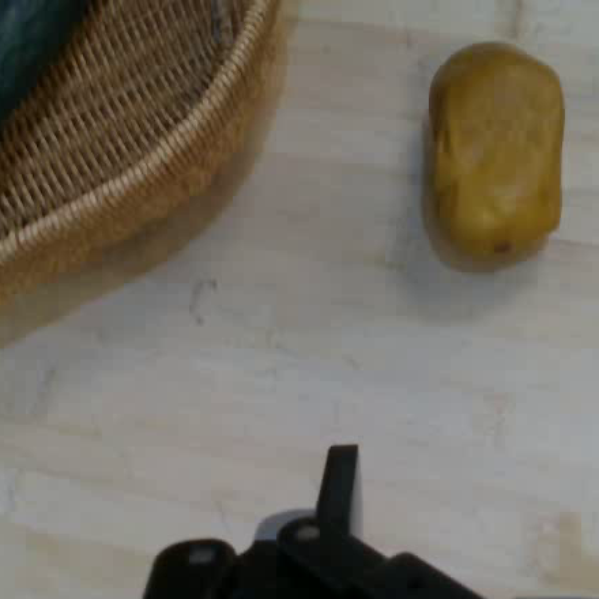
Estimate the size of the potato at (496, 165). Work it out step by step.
True span ≈ 9.2 cm
Endpoints: (496, 44), (496, 260)
Apparent span = 260 − 44 = 216 px
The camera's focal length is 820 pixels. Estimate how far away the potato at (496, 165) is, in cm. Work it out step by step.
Depth = focal length × true span / apparent span = 820 × 9.2 / 216 = 34.9 cm
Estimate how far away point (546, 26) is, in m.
0.40
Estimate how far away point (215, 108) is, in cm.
32.1
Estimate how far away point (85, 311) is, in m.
0.39
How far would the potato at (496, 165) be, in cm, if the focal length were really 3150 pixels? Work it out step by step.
Depth = focal length × true span / apparent span = 3150 × 9.2 / 216 = 134.2 cm
